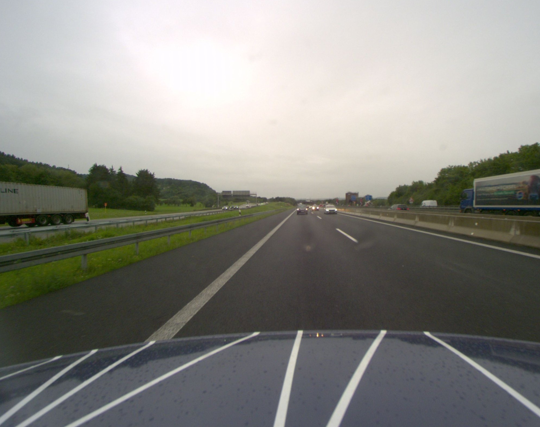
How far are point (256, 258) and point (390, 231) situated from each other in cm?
882

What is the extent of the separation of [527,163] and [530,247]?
6228 centimetres

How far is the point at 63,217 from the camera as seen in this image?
26886 mm

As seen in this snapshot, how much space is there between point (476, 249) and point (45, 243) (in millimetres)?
16429

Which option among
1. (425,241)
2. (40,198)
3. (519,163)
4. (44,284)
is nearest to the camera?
(44,284)

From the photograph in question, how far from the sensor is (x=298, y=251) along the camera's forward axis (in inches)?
346

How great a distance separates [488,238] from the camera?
827cm

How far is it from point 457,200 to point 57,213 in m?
81.5

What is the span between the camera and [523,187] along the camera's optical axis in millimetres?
15145

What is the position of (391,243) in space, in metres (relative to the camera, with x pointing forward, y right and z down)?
(9.23, 4.86, 1.21)

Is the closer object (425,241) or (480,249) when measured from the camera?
(480,249)

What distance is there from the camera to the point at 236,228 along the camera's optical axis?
1930cm

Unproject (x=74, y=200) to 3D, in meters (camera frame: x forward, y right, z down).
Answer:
(28.22, -19.67, -1.40)

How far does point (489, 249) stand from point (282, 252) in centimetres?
692

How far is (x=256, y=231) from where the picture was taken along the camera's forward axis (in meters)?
16.7

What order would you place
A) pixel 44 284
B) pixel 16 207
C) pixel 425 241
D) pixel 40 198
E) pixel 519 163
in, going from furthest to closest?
pixel 519 163 → pixel 40 198 → pixel 16 207 → pixel 425 241 → pixel 44 284

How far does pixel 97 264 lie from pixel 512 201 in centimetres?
2441

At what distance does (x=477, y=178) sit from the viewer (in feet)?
192

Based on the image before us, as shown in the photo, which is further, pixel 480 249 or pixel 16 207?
pixel 16 207

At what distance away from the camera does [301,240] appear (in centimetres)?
1135

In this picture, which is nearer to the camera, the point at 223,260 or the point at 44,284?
the point at 44,284

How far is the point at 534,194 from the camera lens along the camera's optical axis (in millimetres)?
14364

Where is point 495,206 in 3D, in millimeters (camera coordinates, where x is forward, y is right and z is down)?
(17769, 18414, -554)
